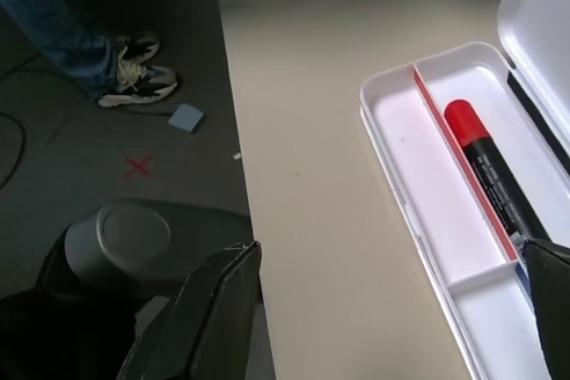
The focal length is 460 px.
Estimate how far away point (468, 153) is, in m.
0.234
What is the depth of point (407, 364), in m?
0.205
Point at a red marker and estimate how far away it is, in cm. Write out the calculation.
Location: (501, 188)
Endpoints: (480, 182), (507, 167)
Apparent size = sqrt((507 - 480)^2 + (182 - 167)^2) = 31 px
Actual size: about 1.5 cm
Depth = focal length * actual size / apparent size = 460 * 1.5 / 31 = 22.3 cm
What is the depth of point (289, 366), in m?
0.212
